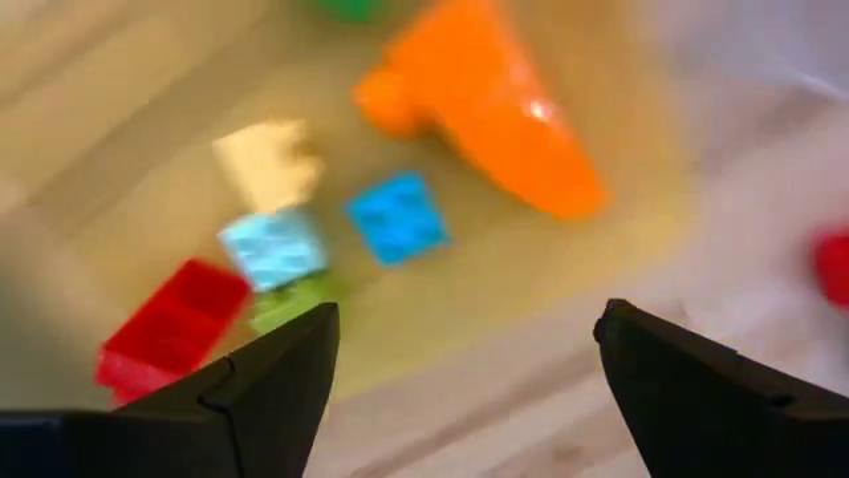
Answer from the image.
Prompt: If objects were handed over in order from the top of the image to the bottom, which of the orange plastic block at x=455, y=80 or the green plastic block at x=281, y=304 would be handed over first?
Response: the orange plastic block

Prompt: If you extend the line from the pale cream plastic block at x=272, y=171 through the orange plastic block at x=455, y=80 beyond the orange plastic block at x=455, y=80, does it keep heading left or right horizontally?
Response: right

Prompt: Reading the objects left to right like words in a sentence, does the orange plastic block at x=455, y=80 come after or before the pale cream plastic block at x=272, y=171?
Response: after

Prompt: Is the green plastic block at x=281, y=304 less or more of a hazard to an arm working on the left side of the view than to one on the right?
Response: more

